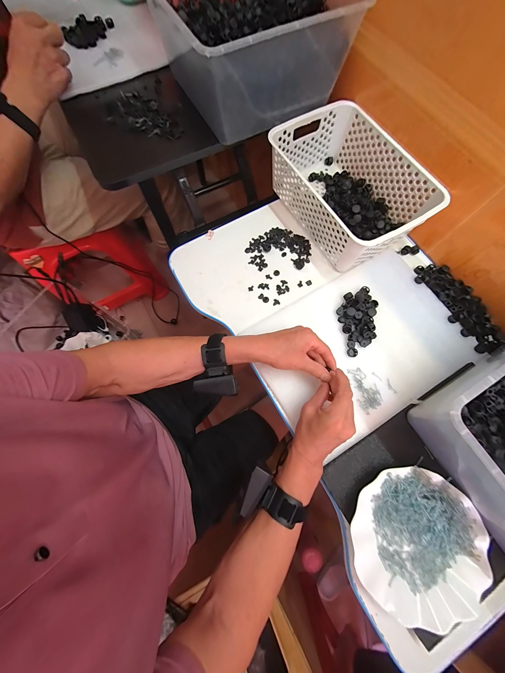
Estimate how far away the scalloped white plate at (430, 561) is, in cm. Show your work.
Endpoints: (423, 468), (423, 630)
Actual span: about 22.8 cm
Span in pixels = 630 - 468 = 162 px
Focal length: about 240 px
Distance = focal length * actual span / span in pixels = 240 * 22.8 / 162 = 33.8 cm
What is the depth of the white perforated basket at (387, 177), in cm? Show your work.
Endpoints: (302, 114), (395, 242)
Actual span: about 32.1 cm
Span in pixels = sqrt((395 - 302)^2 + (242 - 114)^2) = 158 px
Distance = focal length * actual span / span in pixels = 240 * 32.1 / 158 = 48.8 cm
